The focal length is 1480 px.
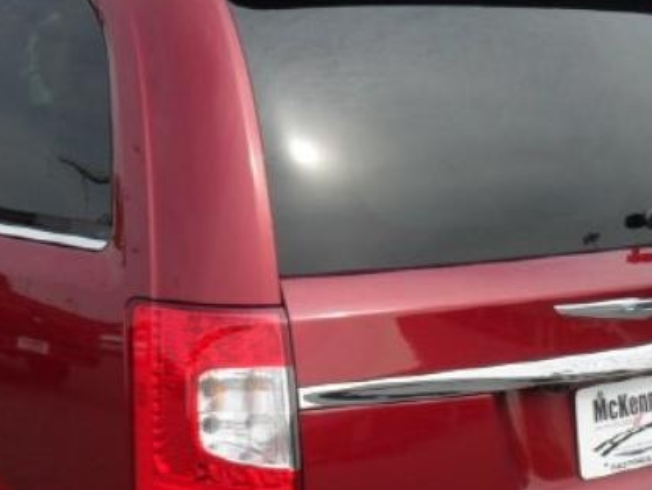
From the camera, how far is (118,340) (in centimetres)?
220

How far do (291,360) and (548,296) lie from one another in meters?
0.47

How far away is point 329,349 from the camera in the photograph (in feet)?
7.18

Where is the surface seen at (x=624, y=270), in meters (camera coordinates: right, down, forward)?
(0.49, 0.04, 2.54)

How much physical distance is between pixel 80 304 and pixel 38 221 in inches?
8.6

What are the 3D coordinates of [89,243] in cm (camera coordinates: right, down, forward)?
(-37, 0, 230)

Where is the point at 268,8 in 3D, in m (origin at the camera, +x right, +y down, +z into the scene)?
(-0.09, -0.37, 2.39)

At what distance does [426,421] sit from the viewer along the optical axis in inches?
88.9

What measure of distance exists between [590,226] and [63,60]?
93cm

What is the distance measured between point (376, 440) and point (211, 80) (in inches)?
23.6

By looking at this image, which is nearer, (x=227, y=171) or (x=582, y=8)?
(x=227, y=171)

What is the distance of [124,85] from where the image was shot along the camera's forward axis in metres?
2.33

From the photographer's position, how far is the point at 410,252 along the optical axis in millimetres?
2320

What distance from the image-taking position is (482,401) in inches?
91.5

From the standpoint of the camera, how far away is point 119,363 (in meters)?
2.19

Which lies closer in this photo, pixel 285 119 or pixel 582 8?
pixel 285 119

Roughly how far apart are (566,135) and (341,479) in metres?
0.77

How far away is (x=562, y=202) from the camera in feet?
8.34

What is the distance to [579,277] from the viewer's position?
2.47 meters

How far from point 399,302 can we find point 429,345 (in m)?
0.08
